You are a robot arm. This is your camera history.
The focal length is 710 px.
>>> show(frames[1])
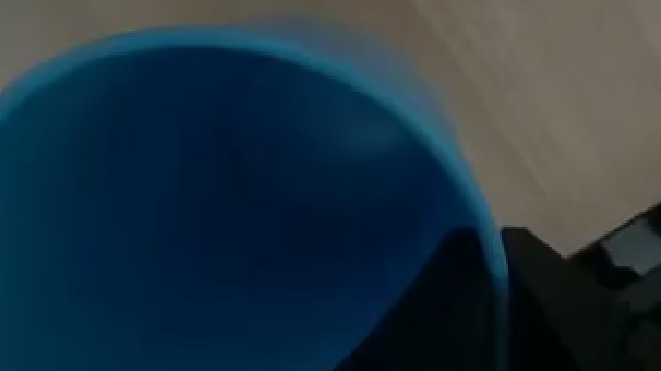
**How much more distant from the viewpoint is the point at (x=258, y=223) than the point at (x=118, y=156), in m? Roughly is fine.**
0.04 m

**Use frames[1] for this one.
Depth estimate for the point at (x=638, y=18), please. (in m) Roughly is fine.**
0.20 m

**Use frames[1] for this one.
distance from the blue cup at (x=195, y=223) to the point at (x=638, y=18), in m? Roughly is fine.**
0.14 m

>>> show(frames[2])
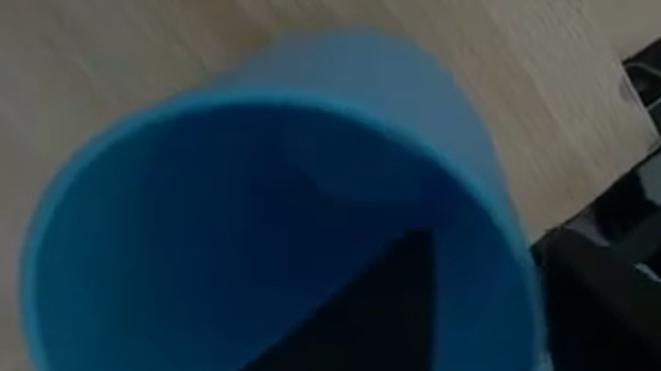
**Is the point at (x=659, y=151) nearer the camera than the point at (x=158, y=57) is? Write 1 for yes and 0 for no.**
0

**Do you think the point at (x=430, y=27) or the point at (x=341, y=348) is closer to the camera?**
the point at (x=341, y=348)

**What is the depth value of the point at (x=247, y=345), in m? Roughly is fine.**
0.14 m

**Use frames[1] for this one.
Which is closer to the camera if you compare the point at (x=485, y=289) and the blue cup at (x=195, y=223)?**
the point at (x=485, y=289)

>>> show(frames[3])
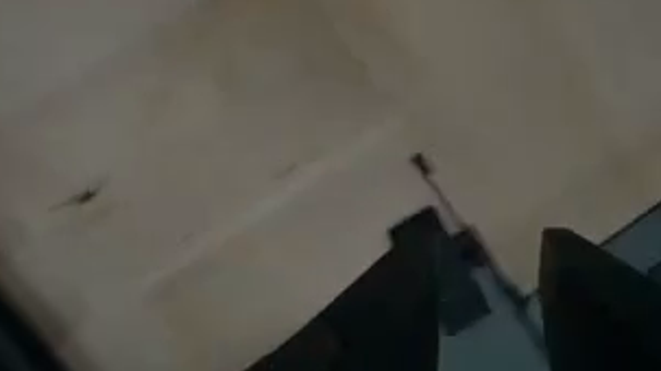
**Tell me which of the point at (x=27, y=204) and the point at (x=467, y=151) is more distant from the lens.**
the point at (x=27, y=204)

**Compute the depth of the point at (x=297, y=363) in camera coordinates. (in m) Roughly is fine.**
0.07 m

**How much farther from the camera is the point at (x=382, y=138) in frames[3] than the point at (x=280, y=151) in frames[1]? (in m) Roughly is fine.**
0.16 m

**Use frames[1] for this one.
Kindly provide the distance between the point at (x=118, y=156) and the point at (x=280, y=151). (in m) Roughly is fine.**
0.05 m

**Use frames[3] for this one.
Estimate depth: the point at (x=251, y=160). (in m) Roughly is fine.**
0.33 m

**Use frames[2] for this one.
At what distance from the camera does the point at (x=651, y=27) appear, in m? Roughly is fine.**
0.38 m

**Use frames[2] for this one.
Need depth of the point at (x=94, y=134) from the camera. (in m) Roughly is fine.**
0.21 m

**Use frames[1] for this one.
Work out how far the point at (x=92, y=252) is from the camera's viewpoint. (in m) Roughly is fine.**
0.13 m

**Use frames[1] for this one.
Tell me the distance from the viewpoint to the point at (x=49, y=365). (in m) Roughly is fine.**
0.12 m

